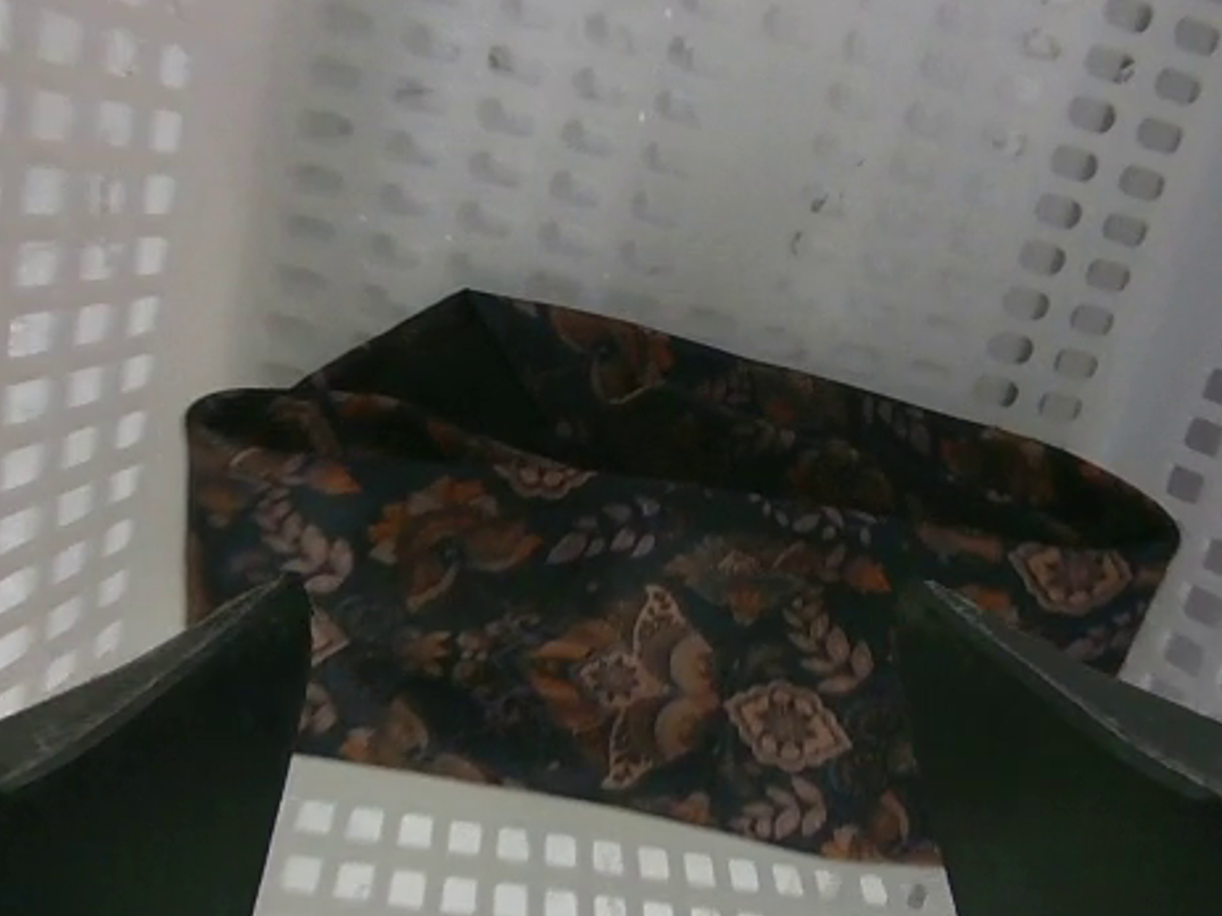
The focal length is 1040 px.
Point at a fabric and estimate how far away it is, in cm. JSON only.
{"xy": [603, 553], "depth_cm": 16.9}
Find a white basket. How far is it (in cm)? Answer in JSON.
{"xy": [1054, 133], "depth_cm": 20.4}
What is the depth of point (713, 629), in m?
0.172
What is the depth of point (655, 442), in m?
0.200
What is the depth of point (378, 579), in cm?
16.8
